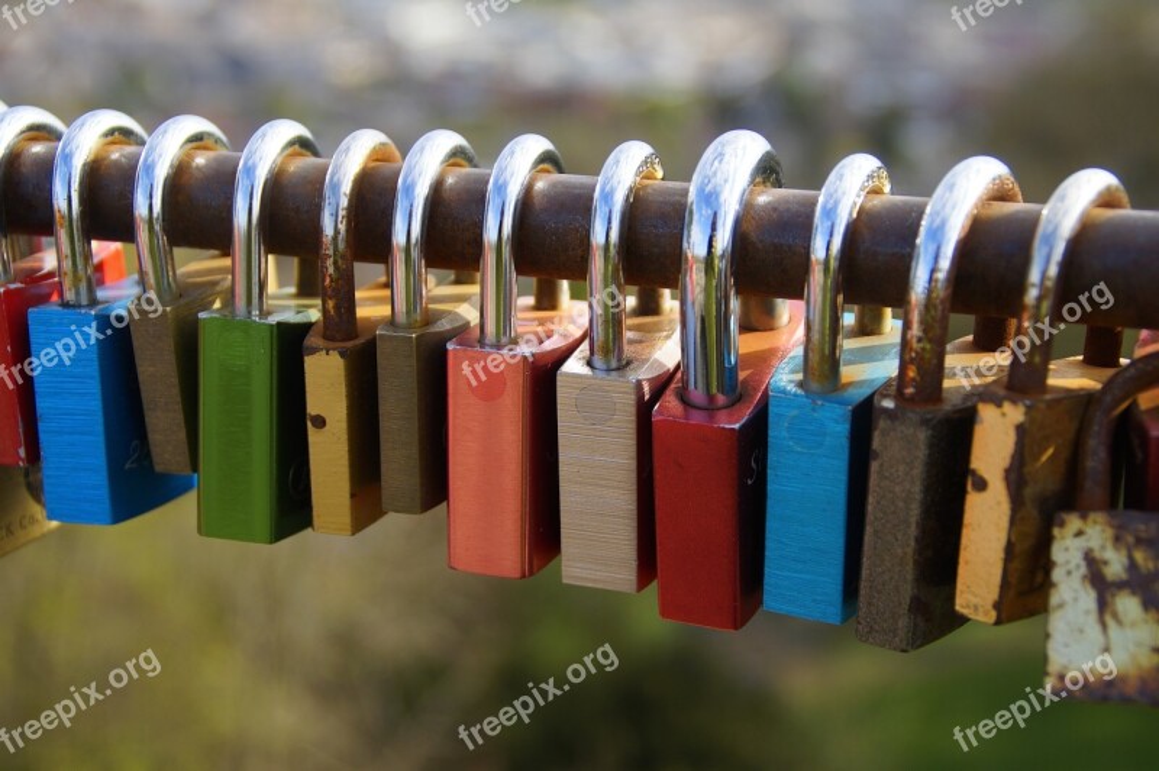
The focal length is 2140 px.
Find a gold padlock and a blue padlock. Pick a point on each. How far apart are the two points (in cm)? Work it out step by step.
Gold padlock: at (1030, 426), depth ≈ 28.8 cm
Blue padlock: at (825, 421), depth ≈ 30.6 cm
Gap across the image ≈ 2.6 cm
Depth gap = 30.6 - 28.8 = 1.8 cm
Straight-line distance = sqrt(gap across the image^2 + depth gap^2) = sqrt(2.6^2 + 1.8^2) = 3.2 cm
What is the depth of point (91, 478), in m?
0.365
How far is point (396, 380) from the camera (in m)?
0.337
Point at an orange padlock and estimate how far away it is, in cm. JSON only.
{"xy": [507, 392], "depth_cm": 32.8}
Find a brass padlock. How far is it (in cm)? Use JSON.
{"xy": [927, 431], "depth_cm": 29.5}
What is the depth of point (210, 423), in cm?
35.0
